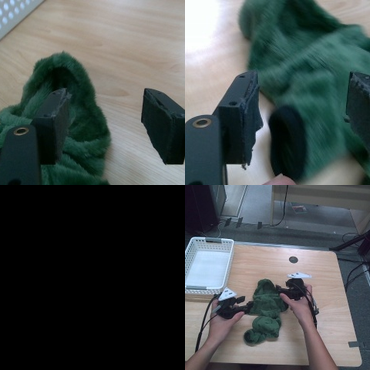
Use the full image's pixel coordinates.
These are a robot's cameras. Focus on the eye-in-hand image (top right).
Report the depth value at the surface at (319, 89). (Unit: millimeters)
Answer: 161 millimeters
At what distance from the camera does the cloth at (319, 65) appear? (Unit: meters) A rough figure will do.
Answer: 0.17 meters
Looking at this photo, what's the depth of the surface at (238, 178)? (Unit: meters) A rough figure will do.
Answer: 0.14 meters
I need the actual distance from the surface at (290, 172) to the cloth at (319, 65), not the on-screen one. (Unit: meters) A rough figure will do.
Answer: 0.09 meters
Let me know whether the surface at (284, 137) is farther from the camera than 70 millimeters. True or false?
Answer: True
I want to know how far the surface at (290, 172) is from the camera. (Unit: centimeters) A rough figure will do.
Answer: 13 centimeters
